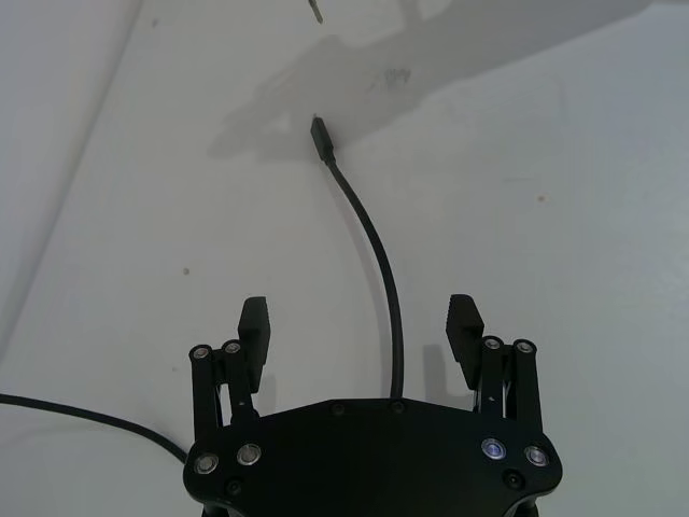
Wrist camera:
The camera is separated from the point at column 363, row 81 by twenty-eight centimetres.
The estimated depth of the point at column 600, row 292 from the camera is nineteen centimetres.
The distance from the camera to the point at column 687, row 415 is sixteen centimetres.
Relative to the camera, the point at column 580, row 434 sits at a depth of seventeen centimetres.
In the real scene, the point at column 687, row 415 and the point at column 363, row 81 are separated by twenty-five centimetres, point to point.
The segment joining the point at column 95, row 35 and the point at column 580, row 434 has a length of fifty-six centimetres.
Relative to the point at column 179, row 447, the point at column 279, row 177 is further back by four centimetres.
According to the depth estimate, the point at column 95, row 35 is forty-five centimetres from the camera.
